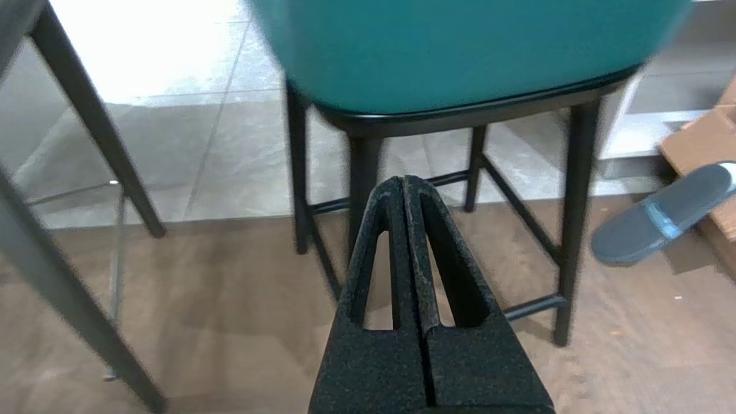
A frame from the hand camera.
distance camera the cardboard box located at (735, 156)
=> It's 85.2cm away.
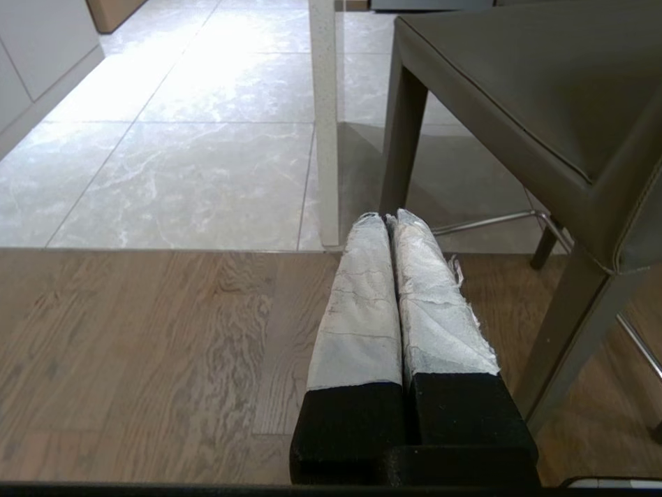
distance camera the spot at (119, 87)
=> It's 168.4cm away.
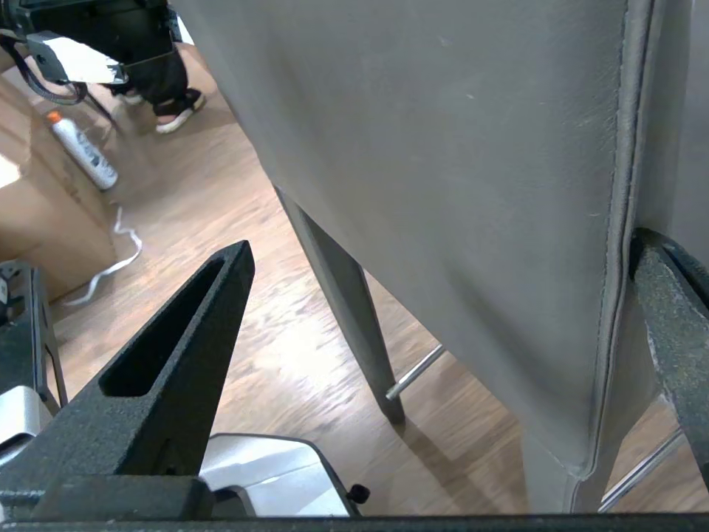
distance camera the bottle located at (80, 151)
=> It's 192.4cm away.
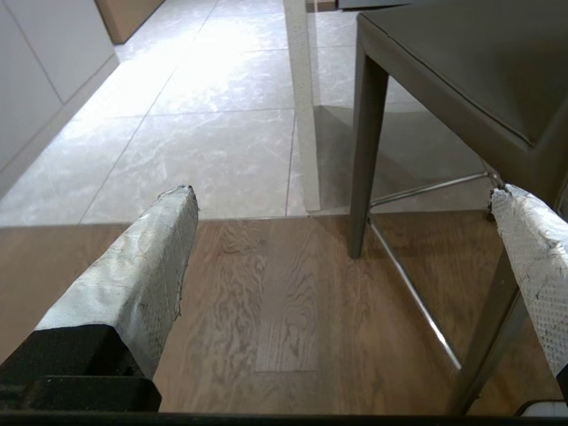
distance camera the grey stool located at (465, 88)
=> It's 37.3cm away.
